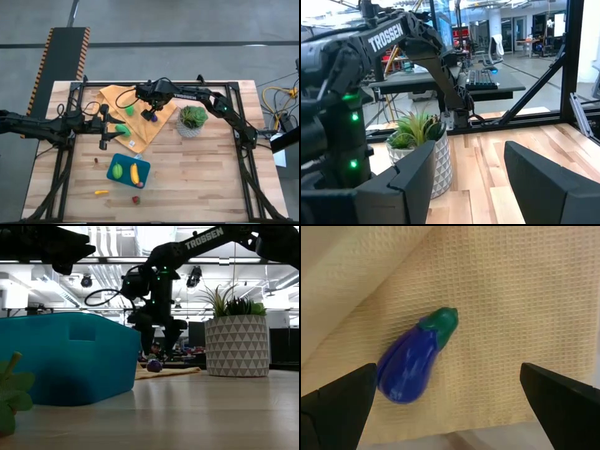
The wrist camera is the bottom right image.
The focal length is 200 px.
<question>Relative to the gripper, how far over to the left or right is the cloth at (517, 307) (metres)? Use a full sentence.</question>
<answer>To be in line with the cloth at (517, 307), the fingertips should slide 0.051 m to the right.</answer>
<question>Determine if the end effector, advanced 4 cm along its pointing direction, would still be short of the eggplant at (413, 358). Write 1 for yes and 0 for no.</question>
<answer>0</answer>
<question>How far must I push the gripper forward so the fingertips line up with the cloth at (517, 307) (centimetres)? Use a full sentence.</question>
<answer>Counting only the direction the gripper points, the cloth at (517, 307) is ahead of the jaw tips by 5.4 cm.</answer>
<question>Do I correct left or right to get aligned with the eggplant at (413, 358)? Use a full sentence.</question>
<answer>In the photo, the eggplant at (413, 358) is found to the left of the gripper.</answer>
